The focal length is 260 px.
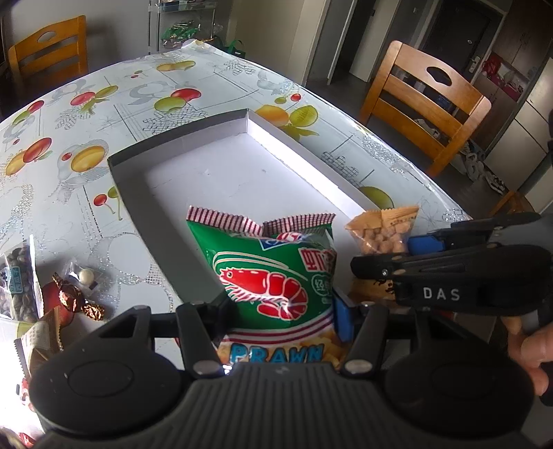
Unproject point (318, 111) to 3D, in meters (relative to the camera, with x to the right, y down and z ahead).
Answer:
(0.061, -0.187, 0.372)

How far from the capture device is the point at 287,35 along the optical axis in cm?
179.9

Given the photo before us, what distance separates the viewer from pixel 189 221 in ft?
0.494

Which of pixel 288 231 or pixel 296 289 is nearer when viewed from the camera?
pixel 296 289

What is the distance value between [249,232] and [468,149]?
3.010m

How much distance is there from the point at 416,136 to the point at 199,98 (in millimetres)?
786

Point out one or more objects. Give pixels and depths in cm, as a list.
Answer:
- green prawn cracker bag [273,273]: 12.1 cm

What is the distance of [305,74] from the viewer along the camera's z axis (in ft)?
6.871

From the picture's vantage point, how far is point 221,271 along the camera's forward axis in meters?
0.129

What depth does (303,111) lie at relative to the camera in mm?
378

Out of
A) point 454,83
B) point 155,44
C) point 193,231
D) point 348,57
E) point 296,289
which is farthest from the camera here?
point 348,57

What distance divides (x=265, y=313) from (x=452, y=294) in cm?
9.0

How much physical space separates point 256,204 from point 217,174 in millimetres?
61

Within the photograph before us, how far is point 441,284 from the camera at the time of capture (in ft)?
0.342

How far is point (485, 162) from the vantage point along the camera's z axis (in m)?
2.220

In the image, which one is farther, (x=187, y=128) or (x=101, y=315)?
(x=187, y=128)

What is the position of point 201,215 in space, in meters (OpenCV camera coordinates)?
(-0.048, -0.009, 0.151)

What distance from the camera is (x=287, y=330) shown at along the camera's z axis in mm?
111
